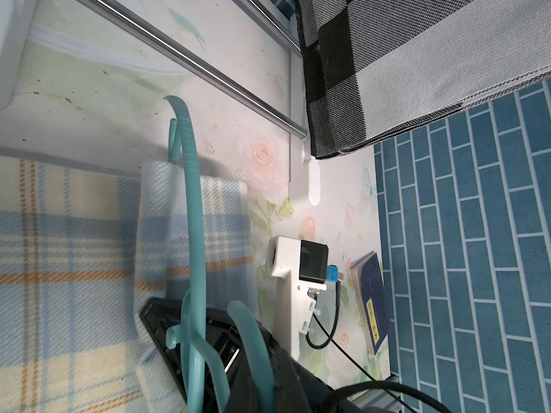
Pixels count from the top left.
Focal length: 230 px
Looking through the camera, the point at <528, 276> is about 47 cm away.
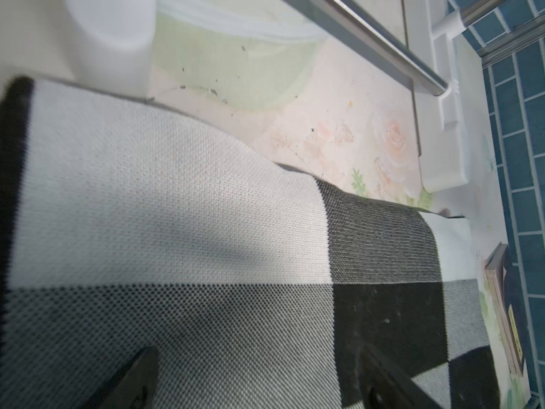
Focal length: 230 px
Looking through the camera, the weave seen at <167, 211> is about 10 cm away.
